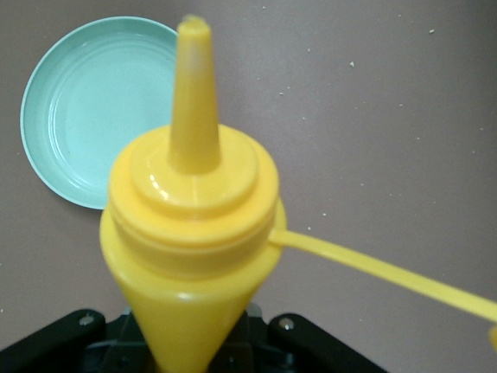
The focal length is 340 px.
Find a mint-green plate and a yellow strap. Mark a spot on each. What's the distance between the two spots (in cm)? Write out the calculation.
Mint-green plate: at (98, 89), depth ≈ 35.6 cm
Yellow strap: at (397, 278), depth ≈ 29.5 cm
Difference in the image plane ≈ 34.0 cm
Depth difference = 35.6 - 29.5 = 6.1 cm
Total distance = √(difference in the image plane² + depth difference²) = √(34.0² + 6.1²) = 34.5 cm
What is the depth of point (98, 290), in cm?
32.8
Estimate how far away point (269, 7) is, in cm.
35.8
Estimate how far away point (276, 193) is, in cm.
8.4
